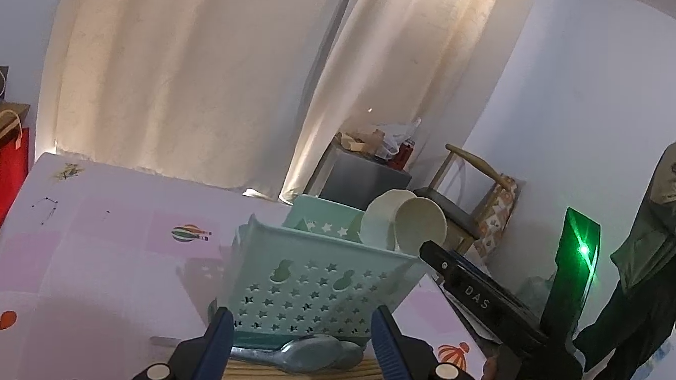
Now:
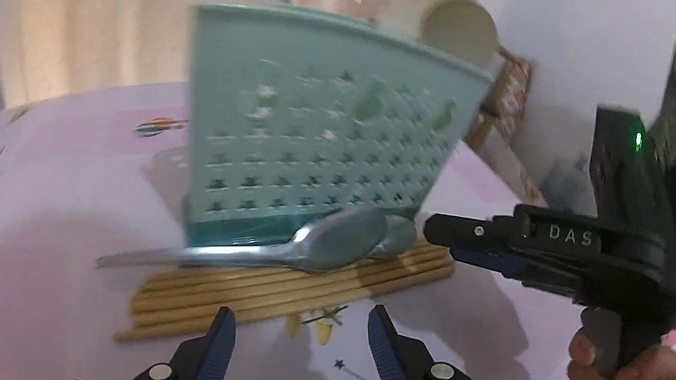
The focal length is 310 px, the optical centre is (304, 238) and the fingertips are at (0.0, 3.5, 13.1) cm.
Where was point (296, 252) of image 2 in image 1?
[281, 358]
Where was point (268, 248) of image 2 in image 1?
[263, 353]
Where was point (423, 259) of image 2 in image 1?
[365, 374]
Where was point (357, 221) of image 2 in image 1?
[323, 346]
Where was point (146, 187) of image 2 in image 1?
[180, 287]
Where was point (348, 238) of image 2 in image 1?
[316, 354]
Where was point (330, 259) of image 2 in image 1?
[303, 366]
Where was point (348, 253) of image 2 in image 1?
[315, 363]
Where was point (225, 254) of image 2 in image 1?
[235, 352]
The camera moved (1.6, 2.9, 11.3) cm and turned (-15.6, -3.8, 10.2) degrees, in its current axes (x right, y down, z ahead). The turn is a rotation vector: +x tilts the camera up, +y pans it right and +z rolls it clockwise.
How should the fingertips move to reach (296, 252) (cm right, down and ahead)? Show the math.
In image 1: (281, 358)
Lens distortion: small
Corrected for the turn = (281, 358) rotated by (15.6, 3.8, -10.2) degrees = (315, 269)
Parallax in x = 315 - 296 = 19 px
Pixels from centre = 315 - 304 = 11 px
Depth = (focal length · move right - pixels from centre · move ahead) / parallax = (310 · 1.6 - 11 · 11.3) / 19 = (496 - 124.3) / 19 = 371.7 / 19 = 19.6 cm
Right of the camera = (x - centre x) · depth / focal length = (296 - 304) · 19.6 / 310 = -0.5 cm
Down from the camera = (y - centre y) · depth / focal length = (252 - 238) · 19.6 / 310 = 0.9 cm
Offset = (right, down, depth) - fingertips = (-0.5, 0.9, 19.6) - (0.0, 3.5, 13.1) = (-0.5, -2.6, 6.5) cm
Between the fingers? no
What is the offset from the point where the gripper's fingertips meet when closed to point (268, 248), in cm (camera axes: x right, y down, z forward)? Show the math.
In image 1: (263, 353)
Lens distortion: small
Corrected for the turn = (263, 353) rotated by (15.6, 3.8, -10.2) degrees = (298, 267)
Parallax in x = 298 - 268 = 30 px
Pixels from centre = 298 - 304 = -6 px
Depth = (focal length · move right - pixels from centre · move ahead) / parallax = (310 · 1.6 - (-6) · 11.3) / 30 = (496 - (-67.8)) / 30 = 563.8 / 30 = 18.8 cm
Right of the camera = (x - centre x) · depth / focal length = (268 - 304) · 18.8 / 310 = -2.2 cm
Down from the camera = (y - centre y) · depth / focal length = (248 - 238) · 18.8 / 310 = 0.6 cm
Offset = (right, down, depth) - fingertips = (-2.2, 0.6, 18.8) - (0.0, 3.5, 13.1) = (-2.2, -2.9, 5.7) cm
Between the fingers? no
